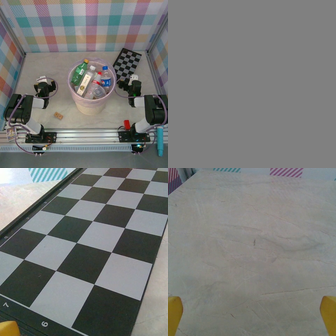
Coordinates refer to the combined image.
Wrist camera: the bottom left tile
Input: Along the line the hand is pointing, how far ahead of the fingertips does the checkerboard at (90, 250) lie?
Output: 0.087 m or so.
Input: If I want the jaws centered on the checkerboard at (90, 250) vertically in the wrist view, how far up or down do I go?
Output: Jog 0.015 m up.
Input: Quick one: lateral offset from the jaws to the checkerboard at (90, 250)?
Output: Just about 0.008 m to the left.
